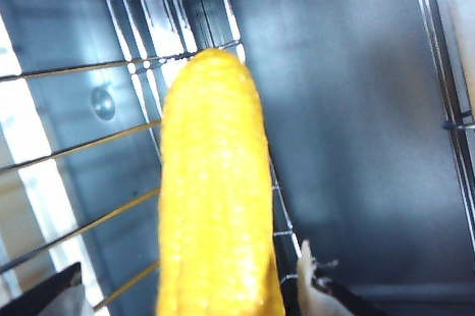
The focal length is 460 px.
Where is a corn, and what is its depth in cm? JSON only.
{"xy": [218, 249], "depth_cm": 13.8}
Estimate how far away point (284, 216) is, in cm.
28.5
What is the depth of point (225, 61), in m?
0.16
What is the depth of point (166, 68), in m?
0.27
